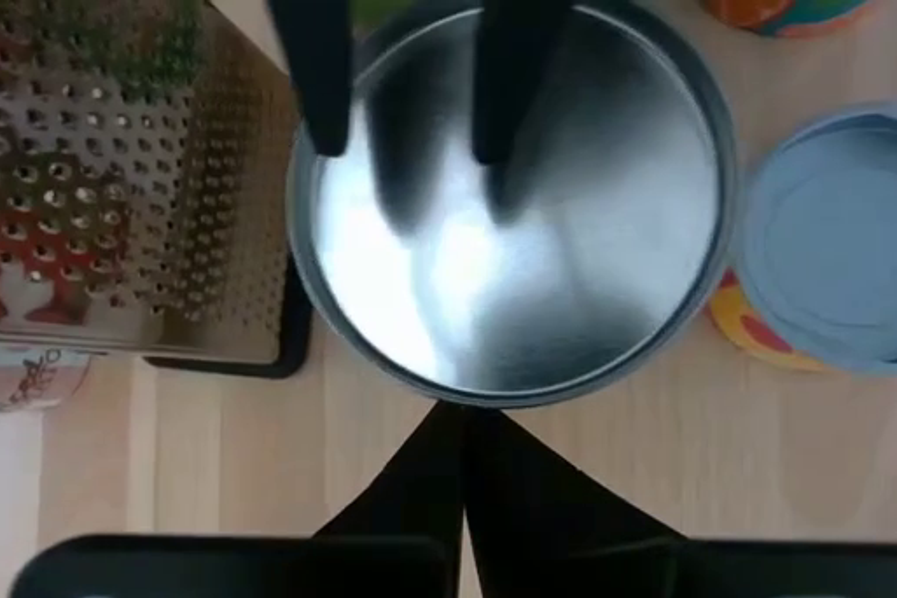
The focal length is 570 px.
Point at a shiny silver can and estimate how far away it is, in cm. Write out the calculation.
Position in the image: (514, 208)
Opposite edges: (289, 204), (735, 204)
Size in the image = 735 - 289 = 446 px
Real size: about 7.2 cm
Depth = focal length * real size / size in the image = 570 * 7.2 / 446 = 9.2 cm
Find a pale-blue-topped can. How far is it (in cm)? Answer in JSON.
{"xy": [873, 236], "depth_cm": 13.6}
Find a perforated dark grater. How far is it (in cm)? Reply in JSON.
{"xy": [34, 175], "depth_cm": 12.2}
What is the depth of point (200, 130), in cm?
17.7
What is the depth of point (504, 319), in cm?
9.3
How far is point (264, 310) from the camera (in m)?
0.219
